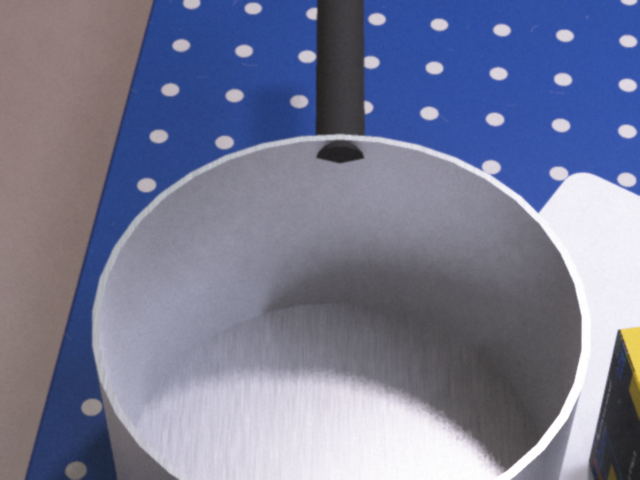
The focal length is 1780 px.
The range from the camera to the spot at (619,384) is 74.1 cm.
From where the picture was taken, the spot at (381,381) is about 83.2 cm away.
The spot at (412,189) and the spot at (619,384) are 12.9 cm apart.
In the comparison between the spot at (412,189) and the spot at (63,11), the closer to the camera is the spot at (412,189).
